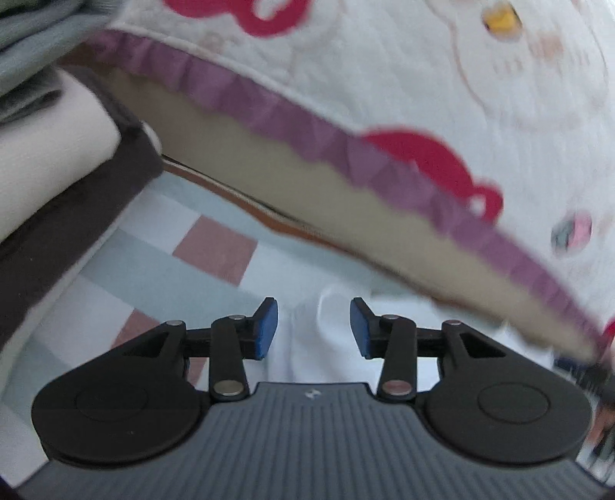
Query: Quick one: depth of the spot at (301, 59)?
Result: About 22.1 cm.
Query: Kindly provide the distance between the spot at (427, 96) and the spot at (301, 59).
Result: About 11.7 cm.
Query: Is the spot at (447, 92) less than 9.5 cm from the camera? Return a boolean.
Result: False
